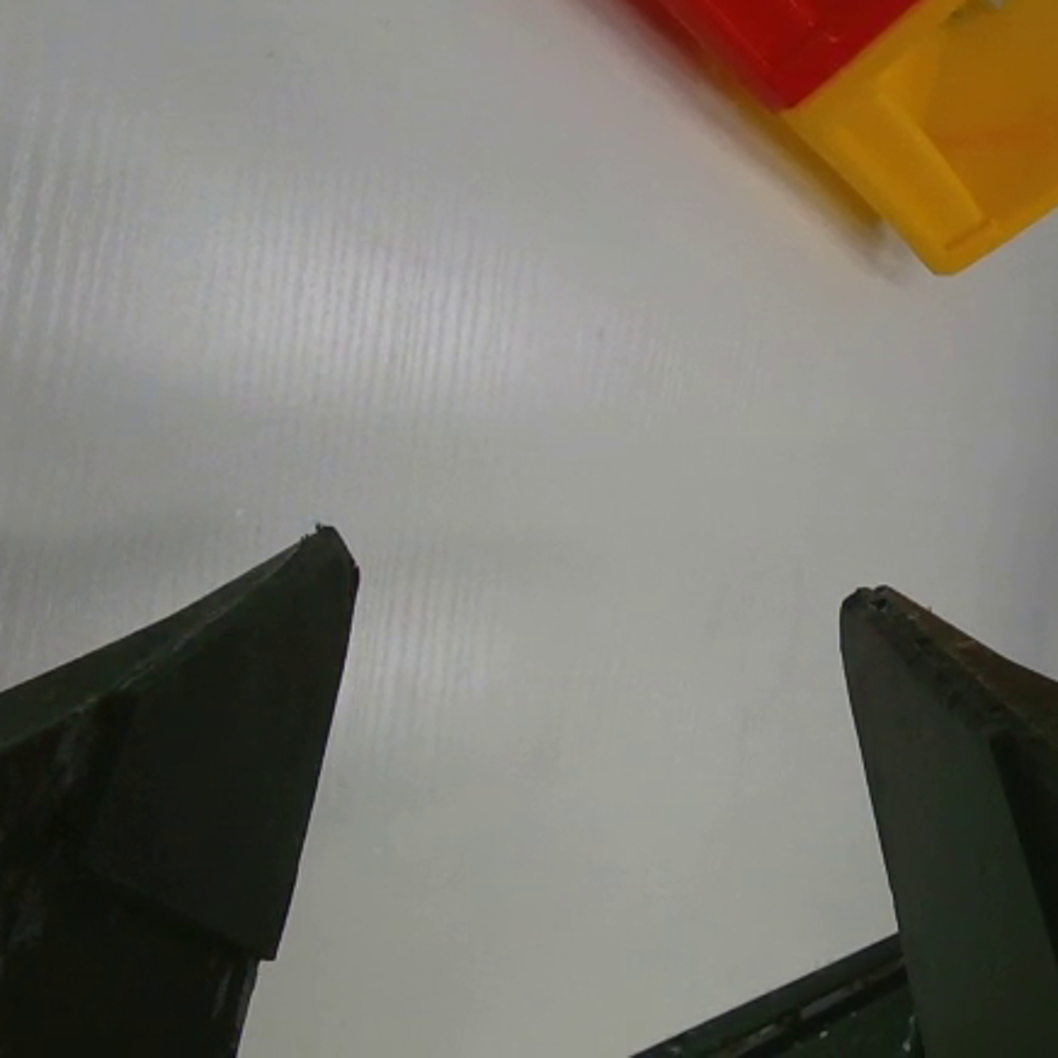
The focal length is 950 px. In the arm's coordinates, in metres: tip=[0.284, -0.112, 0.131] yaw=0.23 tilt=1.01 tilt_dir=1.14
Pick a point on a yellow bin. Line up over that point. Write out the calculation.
Yellow bin: pixel (974, 117)
Going straight down, the gripper lands at: (274, 517)
Gap right in the picture ≈ 0.282 m
Gap up in the picture ≈ 0.133 m
Picture right, in the arm's axes = (cos(yaw), sin(yaw)) = (cos(0.23), sin(0.23)) = (0.974, 0.228)
Picture up, in the arm's axes = (-sin(yaw), cos(yaw)) = (-0.228, 0.974)
Move = gap right × picture right + gap up × picture up = 0.282 × (0.974, 0.228) + 0.133 × (-0.228, 0.974) = (0.244, 0.194) m
Target = tip + move = (0.284, -0.112) + (0.244, 0.194) = (0.528, 0.082) m
Length of the move = √(0.244² + 0.194²) = 0.312 m
Lined up to begin with (within 0.02 m)? 0.312 ≥ 0.02, so no
